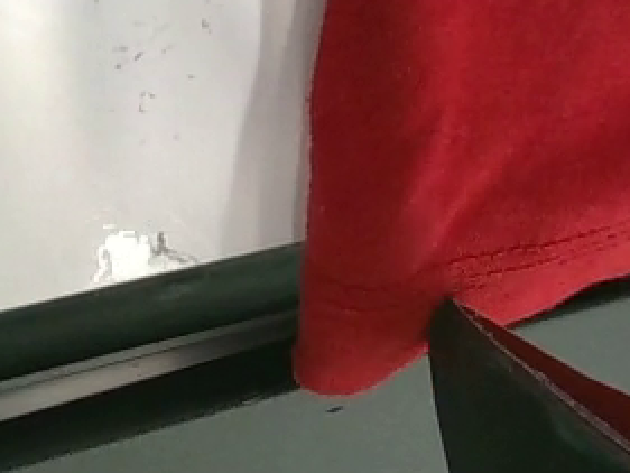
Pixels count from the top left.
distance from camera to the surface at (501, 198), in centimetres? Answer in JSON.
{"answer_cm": 14.7}

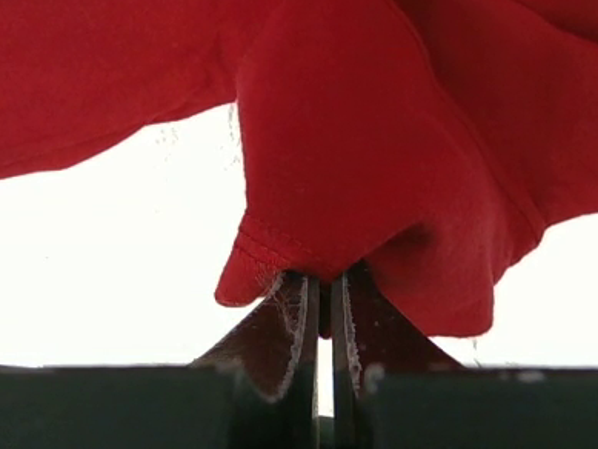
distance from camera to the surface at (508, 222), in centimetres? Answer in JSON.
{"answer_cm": 25.9}

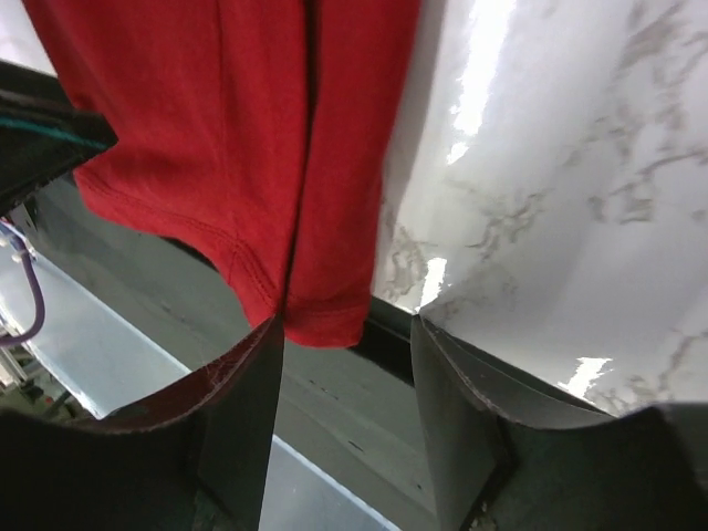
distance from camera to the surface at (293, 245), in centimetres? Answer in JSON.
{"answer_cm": 14.8}

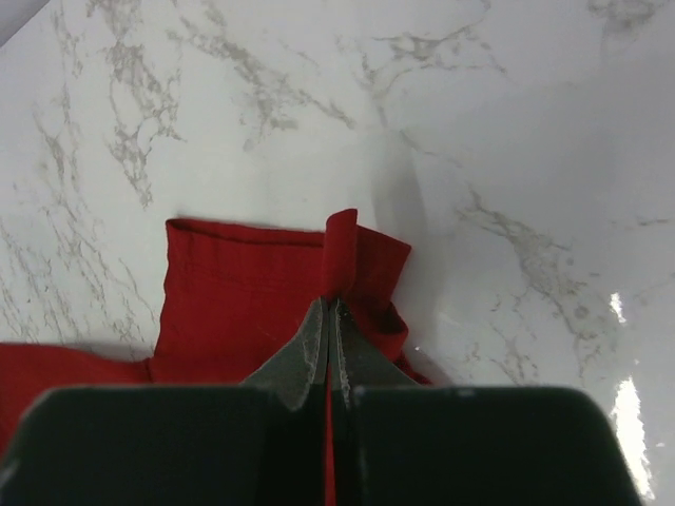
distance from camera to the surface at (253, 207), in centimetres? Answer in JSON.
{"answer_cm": 20.4}

